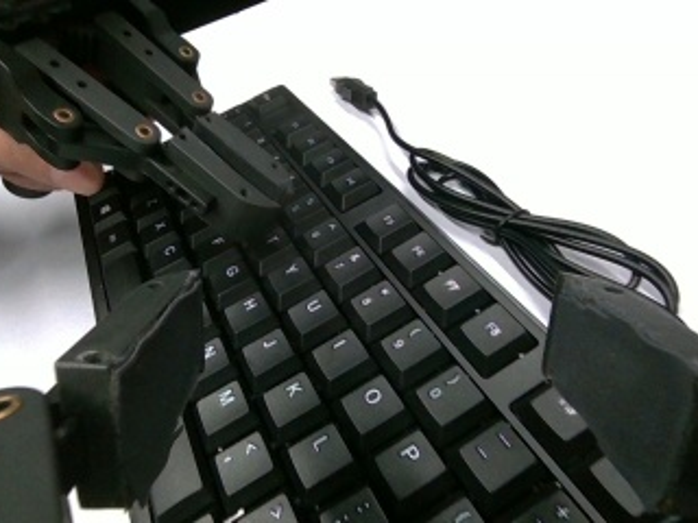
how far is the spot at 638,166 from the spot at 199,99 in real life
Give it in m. around 0.179 m
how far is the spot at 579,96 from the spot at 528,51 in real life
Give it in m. around 0.055 m
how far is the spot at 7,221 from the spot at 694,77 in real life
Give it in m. around 0.366 m
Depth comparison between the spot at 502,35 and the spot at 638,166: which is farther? the spot at 502,35
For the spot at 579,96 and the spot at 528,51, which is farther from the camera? the spot at 528,51
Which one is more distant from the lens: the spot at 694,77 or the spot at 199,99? the spot at 694,77
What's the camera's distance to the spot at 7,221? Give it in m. around 0.258 m
